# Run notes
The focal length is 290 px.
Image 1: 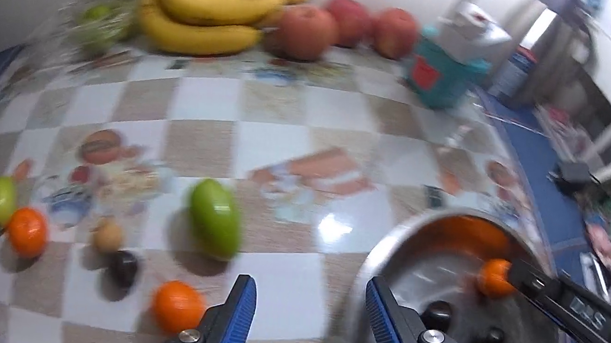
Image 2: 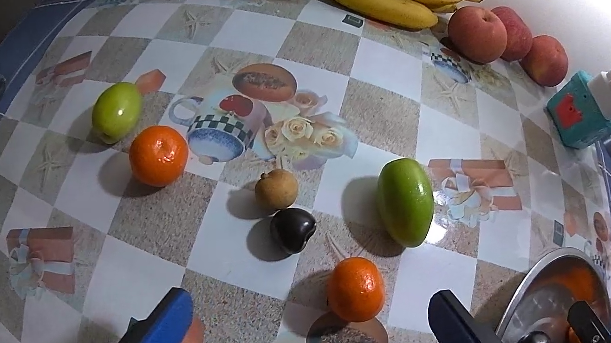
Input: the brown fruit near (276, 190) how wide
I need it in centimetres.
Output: 2.5 centimeters
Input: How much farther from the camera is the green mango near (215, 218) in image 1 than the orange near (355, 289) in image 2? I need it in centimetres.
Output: 2.8 centimeters
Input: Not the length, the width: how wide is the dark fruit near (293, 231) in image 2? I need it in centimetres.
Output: 2.6 centimeters
